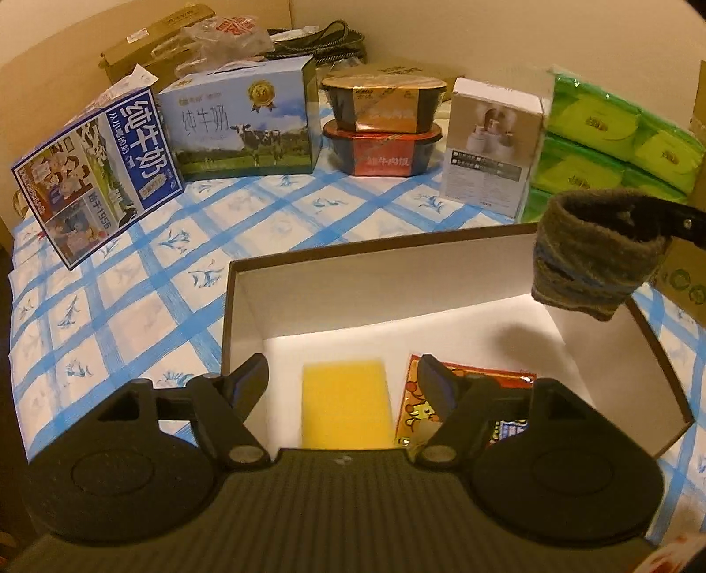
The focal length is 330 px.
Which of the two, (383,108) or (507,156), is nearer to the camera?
(507,156)

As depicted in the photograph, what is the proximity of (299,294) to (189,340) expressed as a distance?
15.7cm

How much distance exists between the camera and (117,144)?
42.3 centimetres

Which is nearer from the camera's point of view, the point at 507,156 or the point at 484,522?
the point at 484,522

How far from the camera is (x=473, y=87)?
39.3 cm

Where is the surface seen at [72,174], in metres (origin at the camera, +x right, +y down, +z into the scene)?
(-0.441, -0.171, 0.379)

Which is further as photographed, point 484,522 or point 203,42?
point 203,42

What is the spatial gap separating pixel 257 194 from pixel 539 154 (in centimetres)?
44.9

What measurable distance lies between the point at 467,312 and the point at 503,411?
0.285 metres

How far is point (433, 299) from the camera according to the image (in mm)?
335

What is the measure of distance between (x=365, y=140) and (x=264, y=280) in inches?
13.56

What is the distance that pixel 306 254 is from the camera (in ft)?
0.880

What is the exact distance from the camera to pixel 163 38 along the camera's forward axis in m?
0.728

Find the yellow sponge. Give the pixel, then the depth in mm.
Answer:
(347,408), 288 mm

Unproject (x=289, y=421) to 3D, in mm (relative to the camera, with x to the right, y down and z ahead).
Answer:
(-50, 131, 283)

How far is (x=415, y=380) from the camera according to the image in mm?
302

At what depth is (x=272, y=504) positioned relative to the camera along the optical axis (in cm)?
4.6

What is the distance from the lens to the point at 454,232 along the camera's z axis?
0.278 metres
